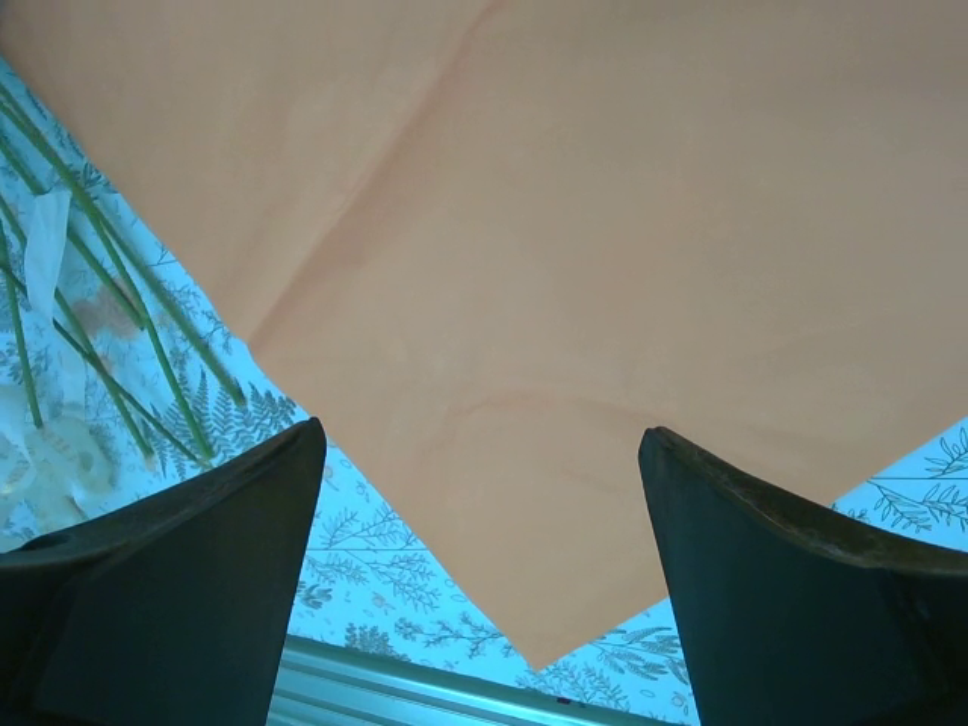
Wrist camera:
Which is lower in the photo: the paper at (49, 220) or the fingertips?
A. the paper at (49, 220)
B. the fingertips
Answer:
B
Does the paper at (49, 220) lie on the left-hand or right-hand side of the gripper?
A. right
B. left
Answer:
B
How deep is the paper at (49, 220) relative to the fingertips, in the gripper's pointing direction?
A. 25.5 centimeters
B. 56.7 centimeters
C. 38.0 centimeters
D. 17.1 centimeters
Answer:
A
